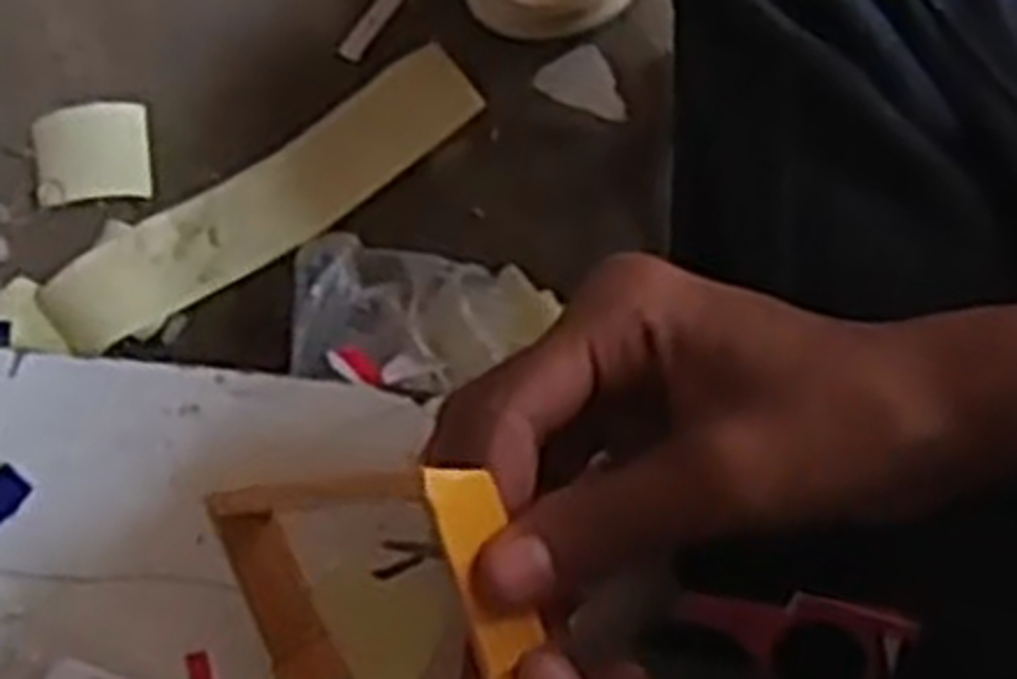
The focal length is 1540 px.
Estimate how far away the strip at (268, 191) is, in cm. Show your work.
Edges: (56, 333), (468, 82)
Physical size ≈ 20.7 cm
Size in the image = sqrt((468 - 56)^2 + (333 - 82)^2) = 482 px
Distance from the camera = focal length * physical size / size in the image = 1540 * 20.7 / 482 = 66.1 cm
